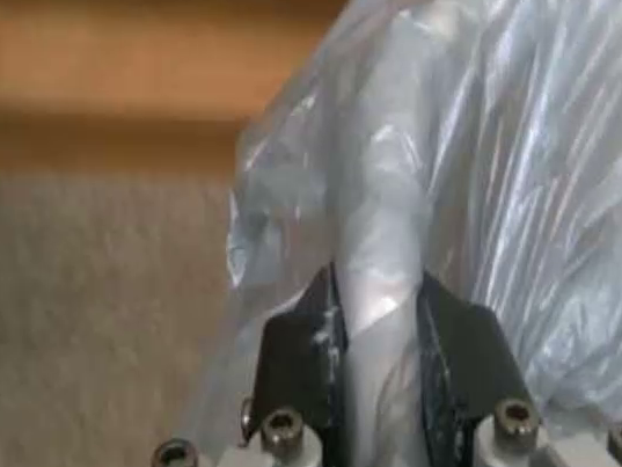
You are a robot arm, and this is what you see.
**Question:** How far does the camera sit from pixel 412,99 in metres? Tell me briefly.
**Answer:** About 0.136 meters.

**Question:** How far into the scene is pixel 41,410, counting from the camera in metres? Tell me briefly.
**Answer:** Roughly 0.369 meters from the viewpoint.

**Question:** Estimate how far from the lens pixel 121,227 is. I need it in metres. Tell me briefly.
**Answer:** Around 0.439 meters.

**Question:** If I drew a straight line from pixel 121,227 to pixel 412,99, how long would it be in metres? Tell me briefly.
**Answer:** roughly 0.348 meters

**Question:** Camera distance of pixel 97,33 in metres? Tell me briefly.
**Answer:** 0.438 meters or so.

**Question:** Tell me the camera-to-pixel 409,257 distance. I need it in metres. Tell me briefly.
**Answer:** Estimated at 0.121 meters.

